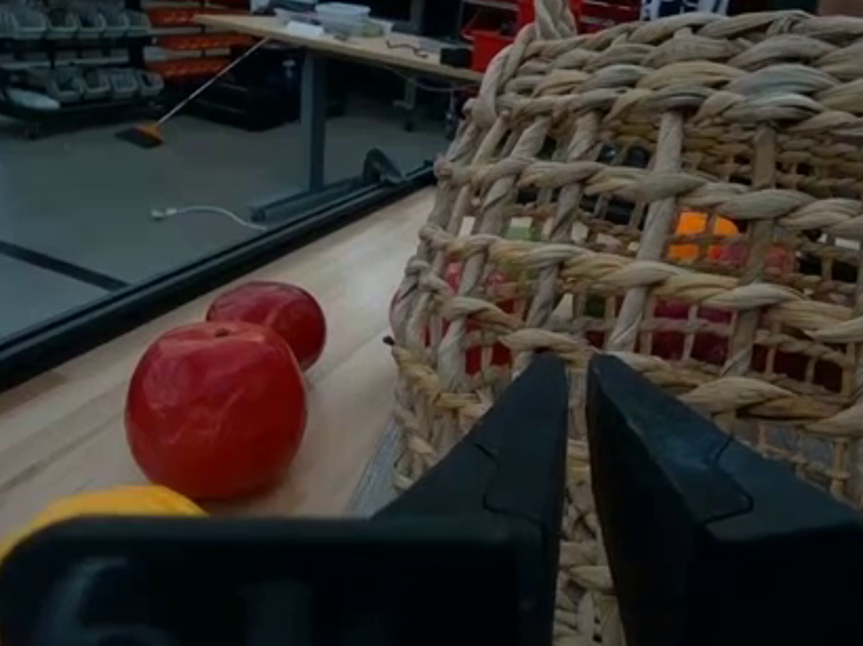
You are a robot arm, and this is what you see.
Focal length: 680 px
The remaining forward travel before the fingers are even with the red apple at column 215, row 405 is 15.0 cm.
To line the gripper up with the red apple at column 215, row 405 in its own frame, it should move 13.9 cm left and 9.4 cm down.
